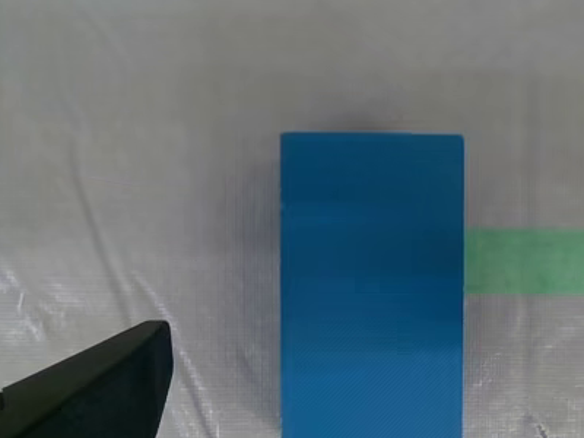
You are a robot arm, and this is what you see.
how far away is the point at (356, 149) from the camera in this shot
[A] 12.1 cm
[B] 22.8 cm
A
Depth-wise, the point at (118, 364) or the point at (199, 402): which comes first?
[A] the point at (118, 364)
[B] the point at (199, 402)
A
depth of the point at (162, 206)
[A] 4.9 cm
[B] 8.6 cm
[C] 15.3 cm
C
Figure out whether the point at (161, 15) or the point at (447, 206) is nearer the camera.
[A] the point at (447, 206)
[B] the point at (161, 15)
A
